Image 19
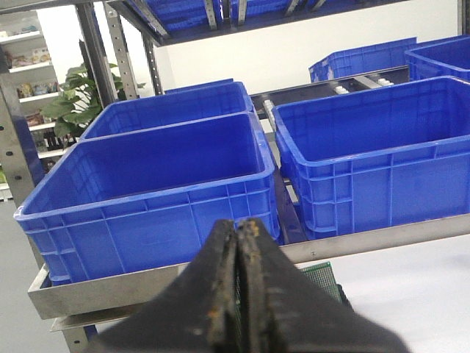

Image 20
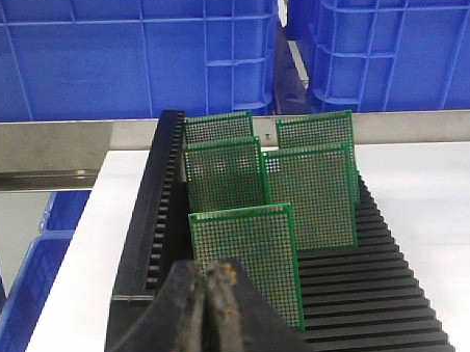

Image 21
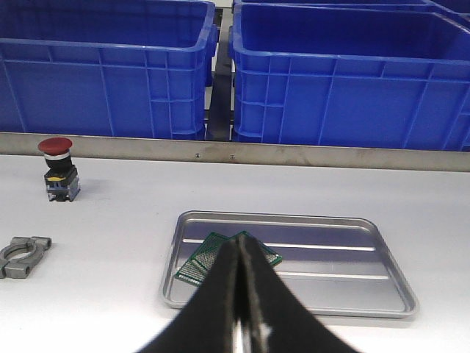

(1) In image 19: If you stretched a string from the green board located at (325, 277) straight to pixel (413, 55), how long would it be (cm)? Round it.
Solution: 90
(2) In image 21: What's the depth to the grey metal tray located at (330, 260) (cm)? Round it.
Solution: 39
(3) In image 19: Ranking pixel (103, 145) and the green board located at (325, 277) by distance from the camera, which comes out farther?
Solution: pixel (103, 145)
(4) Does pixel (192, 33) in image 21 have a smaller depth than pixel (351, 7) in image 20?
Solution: No.
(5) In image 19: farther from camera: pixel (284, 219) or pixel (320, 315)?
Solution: pixel (284, 219)
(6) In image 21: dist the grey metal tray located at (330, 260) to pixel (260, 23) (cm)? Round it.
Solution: 57
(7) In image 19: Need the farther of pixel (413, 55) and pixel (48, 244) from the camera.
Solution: pixel (413, 55)
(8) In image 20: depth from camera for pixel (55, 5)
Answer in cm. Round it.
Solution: 50
